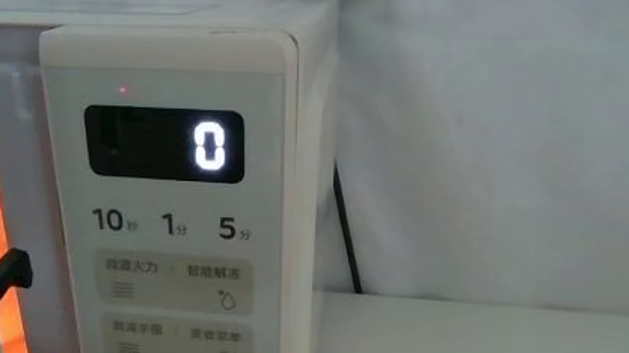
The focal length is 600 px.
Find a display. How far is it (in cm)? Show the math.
Pixel: (184, 145)
Opposite edges: (86, 139), (243, 148)
Size in pixels = √((243 − 86)² + (148 − 139)²) = 157 px
Actual size ≈ 5.2 cm
Depth = focal length × actual size ÷ size in pixels = 600 × 5.2 ÷ 157 = 19.9 cm
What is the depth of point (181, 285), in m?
0.211
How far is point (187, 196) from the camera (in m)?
0.196
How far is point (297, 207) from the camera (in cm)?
20.4
